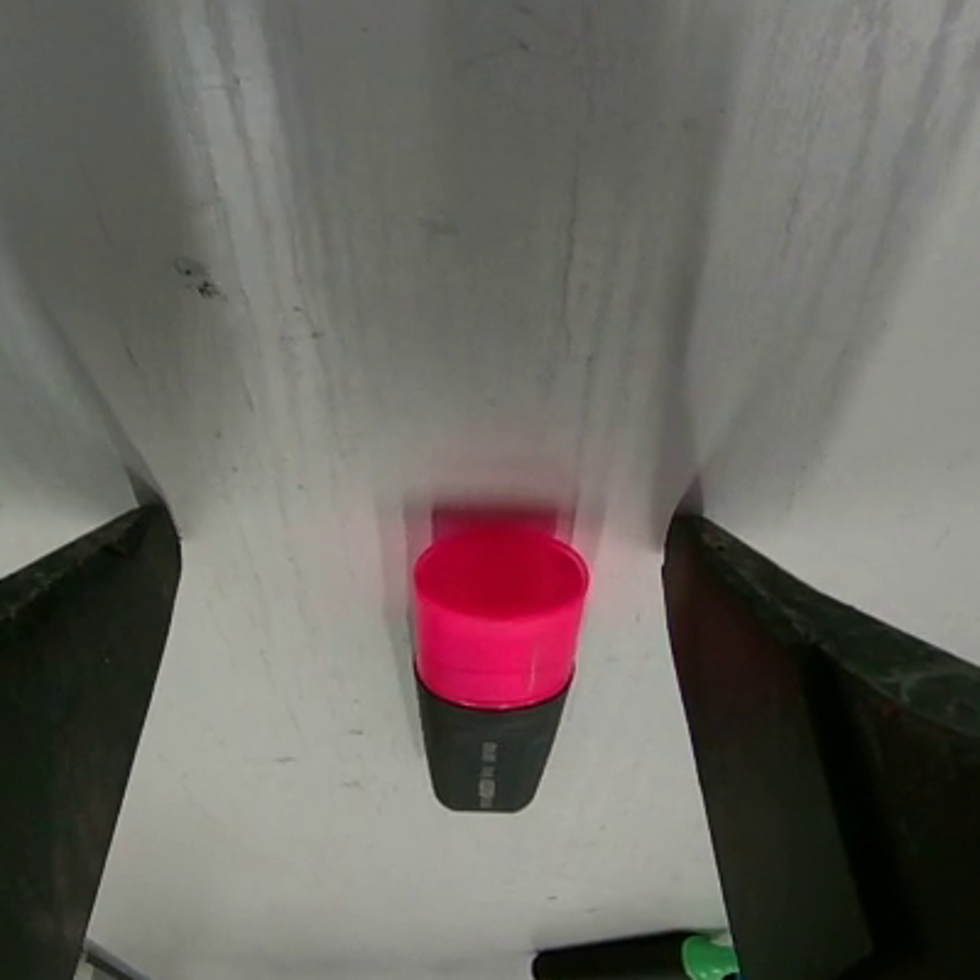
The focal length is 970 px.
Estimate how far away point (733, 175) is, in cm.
9.6
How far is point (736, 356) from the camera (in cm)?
11.7
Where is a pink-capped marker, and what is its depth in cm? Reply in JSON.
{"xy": [501, 589], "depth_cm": 14.1}
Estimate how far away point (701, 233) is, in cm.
10.3
